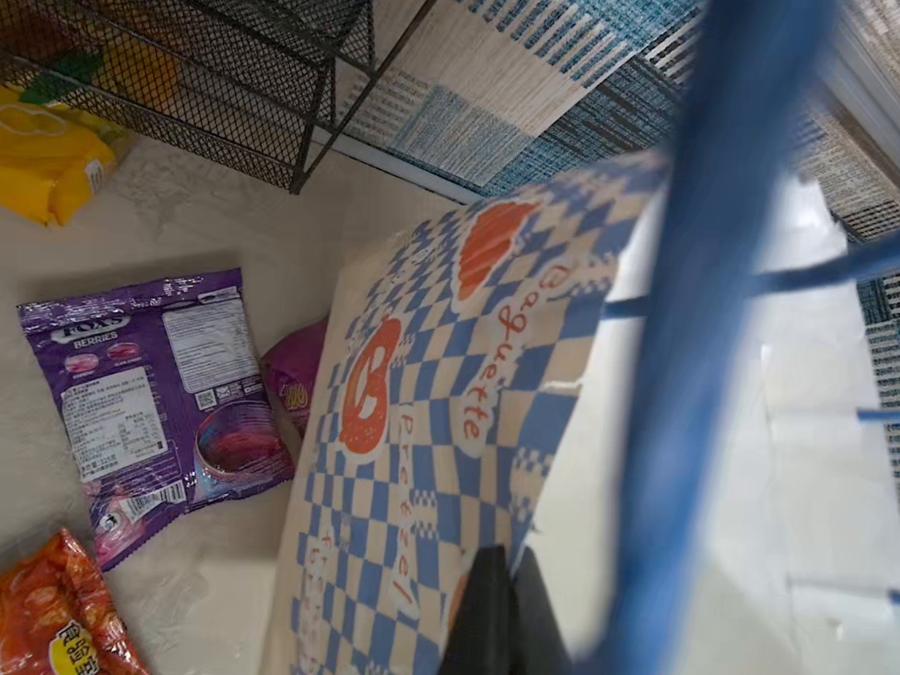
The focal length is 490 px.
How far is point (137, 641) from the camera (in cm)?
33.4
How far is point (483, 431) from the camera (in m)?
0.115
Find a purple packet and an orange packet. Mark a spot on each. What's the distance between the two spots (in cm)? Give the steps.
Purple packet: pixel (144, 354), depth ~ 35.5 cm
Orange packet: pixel (22, 670), depth ~ 27.8 cm
Offset in the image plane ~ 16.1 cm
Depth offset = 35.5 - 27.8 = 7.7 cm
Straight-line distance = sqrt(offset in the image plane**2 + depth offset**2) = sqrt(16.1**2 + 7.7**2) = 17.8 cm
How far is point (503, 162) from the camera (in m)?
0.601
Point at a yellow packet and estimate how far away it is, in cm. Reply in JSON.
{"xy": [31, 156], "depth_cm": 31.8}
